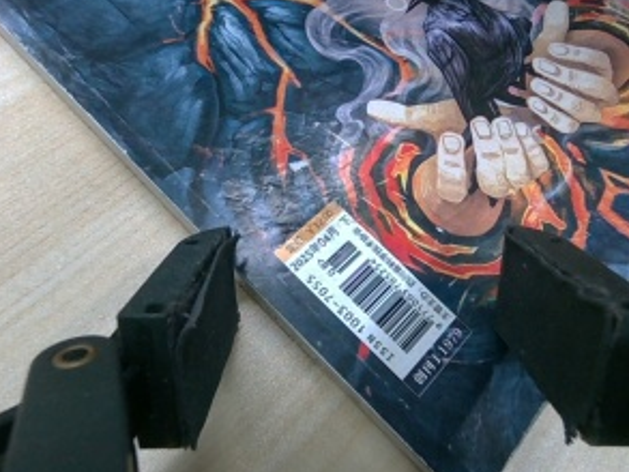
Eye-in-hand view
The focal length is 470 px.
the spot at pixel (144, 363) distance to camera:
6.4 centimetres.
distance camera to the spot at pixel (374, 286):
10.4 centimetres.
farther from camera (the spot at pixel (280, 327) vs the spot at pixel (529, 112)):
The spot at pixel (529, 112).
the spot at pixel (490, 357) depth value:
10.0 centimetres.
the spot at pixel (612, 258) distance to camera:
11.1 centimetres.
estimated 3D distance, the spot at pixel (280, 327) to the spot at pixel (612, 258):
8.2 centimetres.
